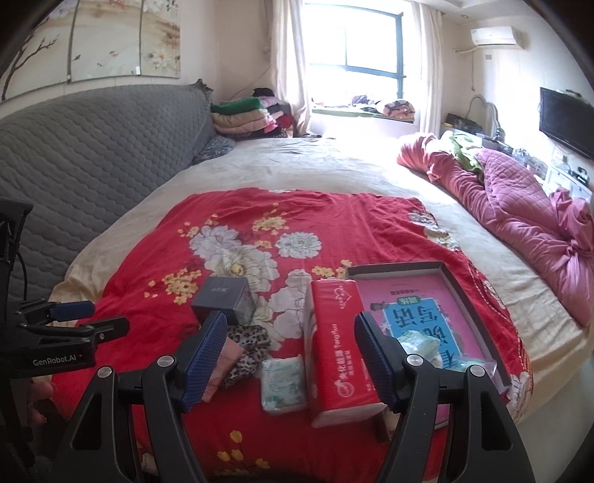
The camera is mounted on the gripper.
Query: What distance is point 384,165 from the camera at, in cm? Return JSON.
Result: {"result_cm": 108.8}
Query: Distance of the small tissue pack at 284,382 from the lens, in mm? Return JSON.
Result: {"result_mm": 251}
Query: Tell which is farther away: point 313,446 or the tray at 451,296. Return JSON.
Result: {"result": "tray at 451,296"}
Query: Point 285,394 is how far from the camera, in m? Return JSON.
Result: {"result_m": 0.237}
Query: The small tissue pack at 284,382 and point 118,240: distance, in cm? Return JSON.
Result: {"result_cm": 64.7}
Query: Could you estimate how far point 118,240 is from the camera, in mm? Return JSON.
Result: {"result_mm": 561}
